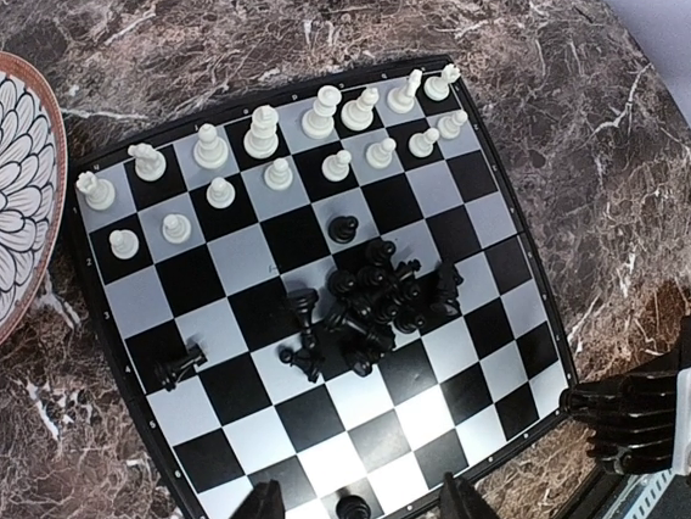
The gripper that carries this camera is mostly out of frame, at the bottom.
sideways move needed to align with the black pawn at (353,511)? 0.002 m to the left or so.
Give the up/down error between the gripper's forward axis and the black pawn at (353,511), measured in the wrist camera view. Roughly 0.123 m down.
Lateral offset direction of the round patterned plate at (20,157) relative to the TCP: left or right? Hmm, left.
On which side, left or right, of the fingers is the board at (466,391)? That's right.
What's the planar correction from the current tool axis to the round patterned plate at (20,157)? You'd move 0.212 m to the left and 0.076 m up.
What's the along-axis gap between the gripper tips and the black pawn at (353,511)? About 0.081 m.
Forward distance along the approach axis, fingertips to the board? Looks like 0.138 m.
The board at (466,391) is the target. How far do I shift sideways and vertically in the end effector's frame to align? To center the board at (466,391) on the tool axis, the gripper moves 0.069 m to the right and 0.080 m down.
